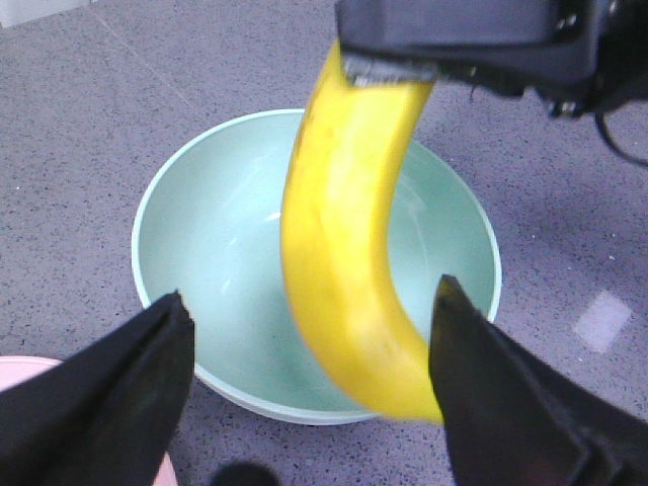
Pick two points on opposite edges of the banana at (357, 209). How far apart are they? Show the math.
Physical span ≈ 11.6 cm
Opposite edges: (354, 87), (362, 404)
Apparent span = √((362 − 354)² + (404 − 87)²) = 317 px
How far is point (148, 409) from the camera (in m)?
0.09
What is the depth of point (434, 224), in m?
0.32
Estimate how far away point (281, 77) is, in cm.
50.3
